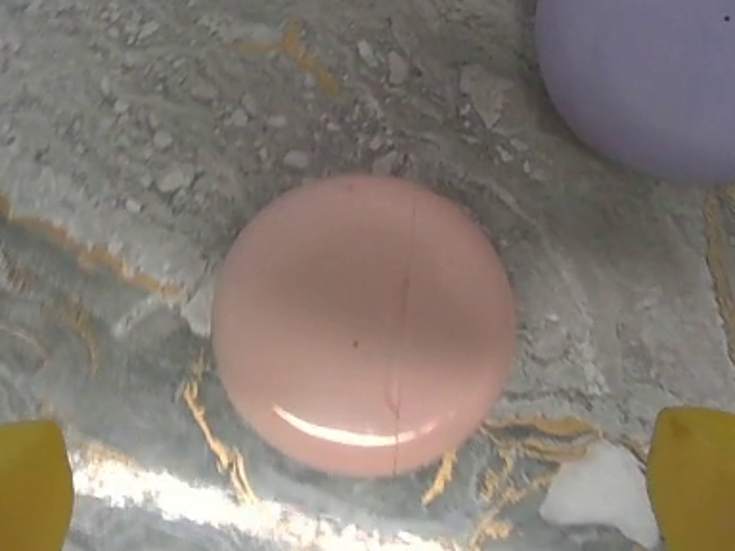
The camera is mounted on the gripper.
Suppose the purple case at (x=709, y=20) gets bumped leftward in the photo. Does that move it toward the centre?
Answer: Yes
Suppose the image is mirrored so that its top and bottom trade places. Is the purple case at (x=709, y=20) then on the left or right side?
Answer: Right
